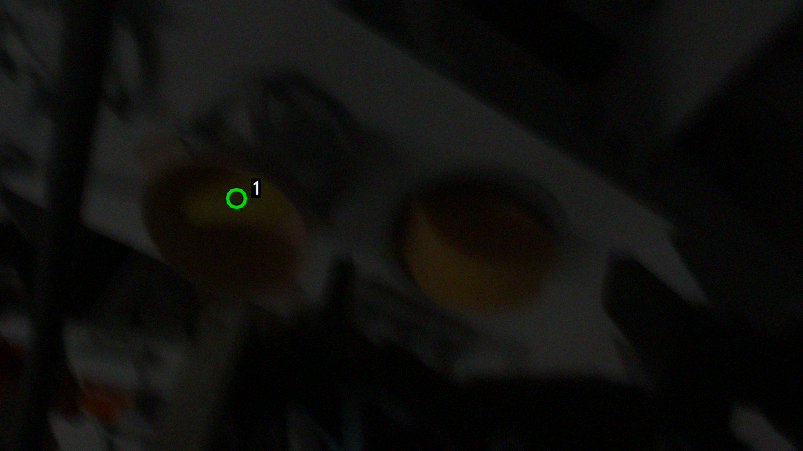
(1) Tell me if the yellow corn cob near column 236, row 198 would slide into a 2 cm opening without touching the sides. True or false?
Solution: False.
